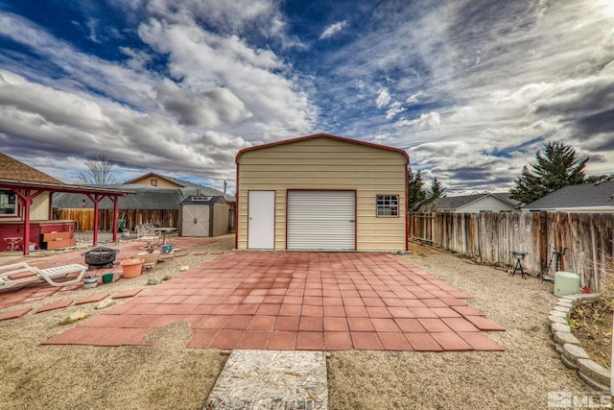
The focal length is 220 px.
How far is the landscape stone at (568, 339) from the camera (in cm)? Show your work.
Edges: (554, 340), (578, 340)
True span ≈ 26.7 cm
Span in the image = 578 - 554 = 24 px
Distance = focal length × true span / span in the image = 220 × 26.7 / 24 = 244.8 cm
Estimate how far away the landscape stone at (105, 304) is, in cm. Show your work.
Edges: (94, 308), (114, 300)
True span ≈ 34.4 cm
Span in the image = √((114 - 94)² + (308 - 300)²) = 22 px
Distance = focal length × true span / span in the image = 220 × 34.4 / 22 = 344.0 cm
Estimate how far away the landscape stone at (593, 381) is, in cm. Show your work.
Edges: (577, 372), (609, 378)
True span ≈ 28.6 cm
Span in the image = √((609 - 577)² + (378 - 372)²) = 33 px
Distance = focal length × true span / span in the image = 220 × 28.6 / 33 = 190.7 cm
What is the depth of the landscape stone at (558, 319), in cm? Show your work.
Edges: (548, 319), (566, 319)
True span ≈ 24.3 cm
Span in the image = 566 - 548 = 18 px
Distance = focal length × true span / span in the image = 220 × 24.3 / 18 = 297.0 cm
